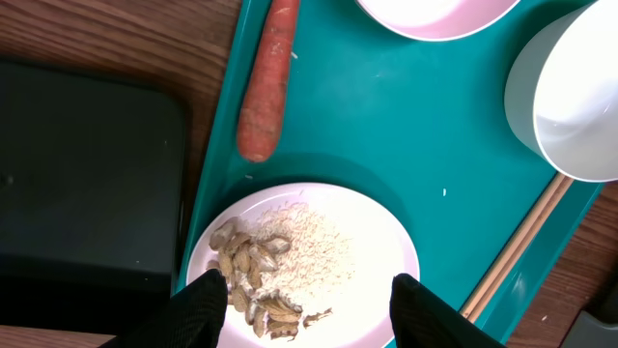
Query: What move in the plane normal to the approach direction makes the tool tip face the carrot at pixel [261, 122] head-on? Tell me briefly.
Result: Just 3.1 centimetres left and 1.4 centimetres up.
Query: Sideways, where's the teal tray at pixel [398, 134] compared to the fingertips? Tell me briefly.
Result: My estimate is 6.7 centimetres right.
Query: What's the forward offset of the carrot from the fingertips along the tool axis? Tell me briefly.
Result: Estimated 12.4 centimetres.
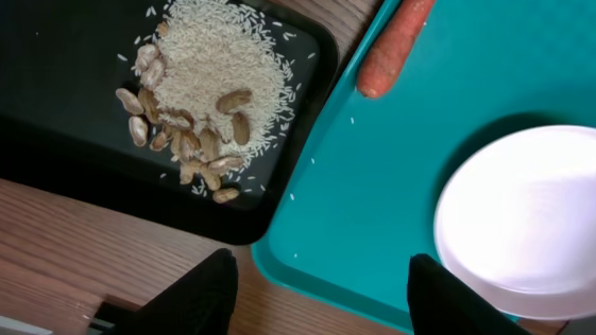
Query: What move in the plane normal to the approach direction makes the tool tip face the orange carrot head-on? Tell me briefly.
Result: Just 5.0 centimetres right and 2.6 centimetres up.
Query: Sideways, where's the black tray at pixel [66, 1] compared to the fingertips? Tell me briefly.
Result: My estimate is 18.3 centimetres left.
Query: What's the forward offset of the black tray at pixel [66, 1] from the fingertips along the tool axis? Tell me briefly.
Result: Estimated 19.2 centimetres.
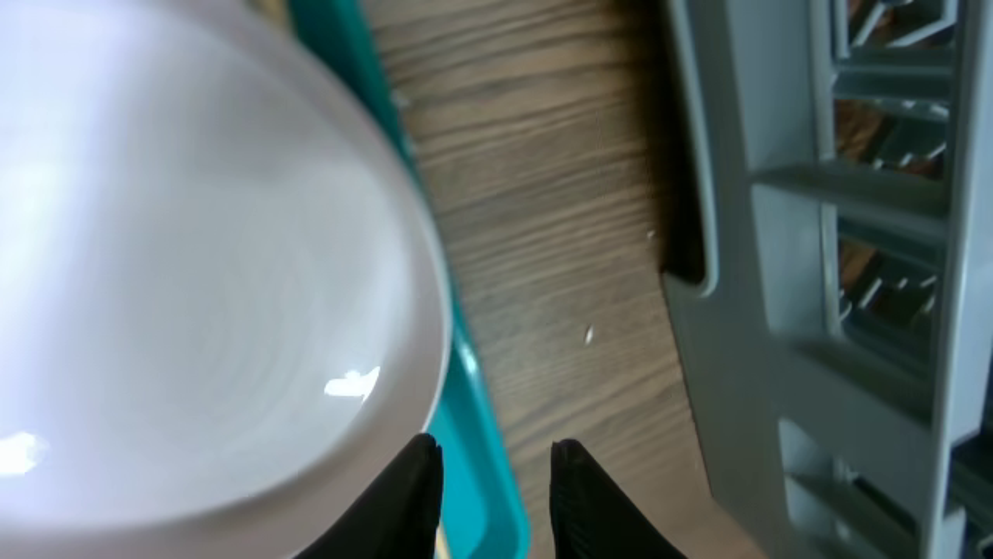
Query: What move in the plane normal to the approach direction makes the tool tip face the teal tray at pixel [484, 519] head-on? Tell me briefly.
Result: Just 0.5 centimetres left and 11.6 centimetres down.
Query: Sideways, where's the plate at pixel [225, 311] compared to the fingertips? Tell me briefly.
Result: My estimate is 8.3 centimetres left.
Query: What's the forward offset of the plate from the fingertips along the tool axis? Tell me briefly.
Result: Estimated 6.3 centimetres.
